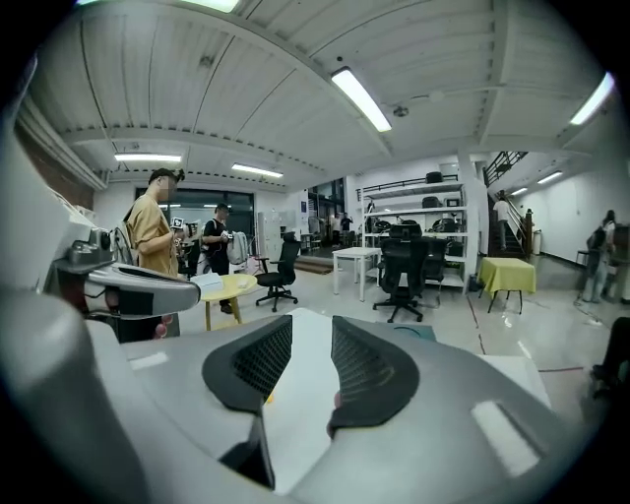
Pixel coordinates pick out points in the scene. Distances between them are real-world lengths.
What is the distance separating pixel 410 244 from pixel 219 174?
453.5cm

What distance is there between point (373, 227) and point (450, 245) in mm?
1470

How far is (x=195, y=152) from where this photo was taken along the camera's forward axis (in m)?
2.150

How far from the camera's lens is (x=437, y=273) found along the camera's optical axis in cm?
164.0

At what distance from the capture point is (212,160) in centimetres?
264.1

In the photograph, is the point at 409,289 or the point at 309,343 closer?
the point at 309,343

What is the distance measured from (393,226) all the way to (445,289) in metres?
1.868

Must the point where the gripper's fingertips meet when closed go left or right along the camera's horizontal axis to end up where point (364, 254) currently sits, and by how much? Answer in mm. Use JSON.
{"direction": "right", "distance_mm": 748}

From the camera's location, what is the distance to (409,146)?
7.880 feet

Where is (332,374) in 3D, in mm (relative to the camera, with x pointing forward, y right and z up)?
(272, 40, -289)

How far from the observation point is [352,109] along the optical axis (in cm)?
145.6

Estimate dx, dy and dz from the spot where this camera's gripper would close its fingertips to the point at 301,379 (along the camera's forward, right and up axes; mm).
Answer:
(156, -21, -241)

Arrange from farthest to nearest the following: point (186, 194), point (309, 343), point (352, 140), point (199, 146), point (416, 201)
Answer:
point (416, 201) > point (186, 194) > point (352, 140) > point (199, 146) > point (309, 343)

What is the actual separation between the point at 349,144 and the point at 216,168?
3.166 meters

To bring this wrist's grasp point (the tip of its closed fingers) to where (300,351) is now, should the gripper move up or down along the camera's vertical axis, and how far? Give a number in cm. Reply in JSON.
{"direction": "down", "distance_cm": 23.2}

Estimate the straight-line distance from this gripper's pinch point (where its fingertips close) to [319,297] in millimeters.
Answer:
2422

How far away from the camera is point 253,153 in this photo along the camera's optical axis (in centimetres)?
245.1

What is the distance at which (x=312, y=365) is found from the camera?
30.2cm

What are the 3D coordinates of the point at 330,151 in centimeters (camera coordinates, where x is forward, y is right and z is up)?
(282.2, 33.4, 201.1)

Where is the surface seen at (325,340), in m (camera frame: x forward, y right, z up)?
(0.394, 0.032, -0.276)

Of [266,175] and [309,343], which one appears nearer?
[309,343]

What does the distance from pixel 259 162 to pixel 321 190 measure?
295.1cm

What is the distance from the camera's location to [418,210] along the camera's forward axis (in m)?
2.178

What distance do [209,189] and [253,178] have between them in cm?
134.8

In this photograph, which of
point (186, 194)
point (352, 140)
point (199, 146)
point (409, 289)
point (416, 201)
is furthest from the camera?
point (416, 201)

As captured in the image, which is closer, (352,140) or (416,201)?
(352,140)

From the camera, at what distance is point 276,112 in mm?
1635
